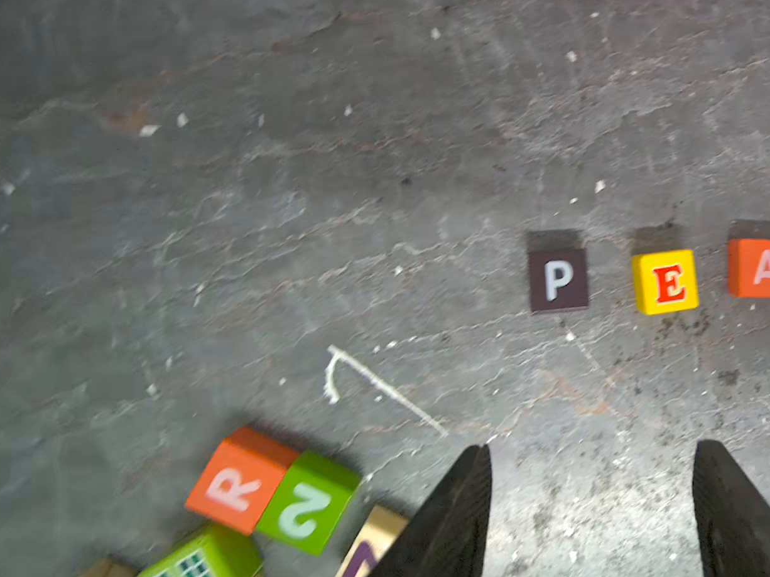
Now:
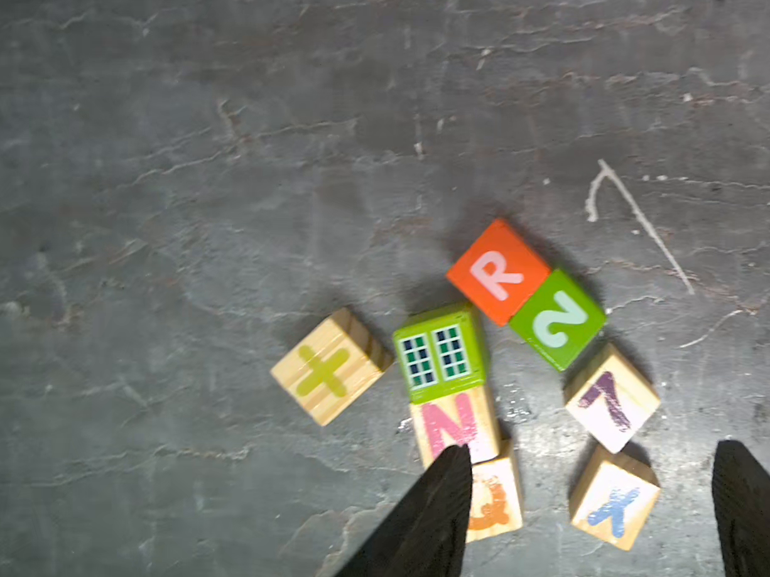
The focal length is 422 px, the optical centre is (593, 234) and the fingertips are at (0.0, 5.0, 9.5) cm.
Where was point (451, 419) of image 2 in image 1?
out of view
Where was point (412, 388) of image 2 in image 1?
out of view
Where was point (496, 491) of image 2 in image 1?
out of view
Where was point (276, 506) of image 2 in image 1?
out of view
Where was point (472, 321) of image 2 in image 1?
[216, 539]
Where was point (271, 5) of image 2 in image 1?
out of view
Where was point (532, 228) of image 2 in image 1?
[278, 427]
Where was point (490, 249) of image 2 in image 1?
[223, 467]
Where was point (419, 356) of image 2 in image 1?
out of view
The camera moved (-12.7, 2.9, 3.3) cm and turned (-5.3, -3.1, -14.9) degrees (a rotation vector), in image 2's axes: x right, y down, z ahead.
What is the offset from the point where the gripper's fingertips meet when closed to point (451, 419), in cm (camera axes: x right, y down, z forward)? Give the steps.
In image 1: out of view, so can't triangulate
Depth ≈ 16.7 cm
Right of the camera ≈ -5.7 cm
Down from the camera ≈ 6.9 cm
From the fingertips = (right, down, depth) − fingertips = (-5.7, 6.9, 16.7) − (0.0, 5.0, 9.5) = (-5.7, 1.9, 7.2) cm
Is that point where the fingertips would close? no
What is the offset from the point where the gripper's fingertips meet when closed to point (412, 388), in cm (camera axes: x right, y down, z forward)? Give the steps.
In image 1: out of view, so can't triangulate
Depth ≈ 16.0 cm
Right of the camera ≈ -6.9 cm
Down from the camera ≈ 5.5 cm
From the fingertips = (right, down, depth) − fingertips = (-6.9, 5.5, 16.0) − (0.0, 5.0, 9.5) = (-6.9, 0.5, 6.5) cm
Is that point where the fingertips would close? no
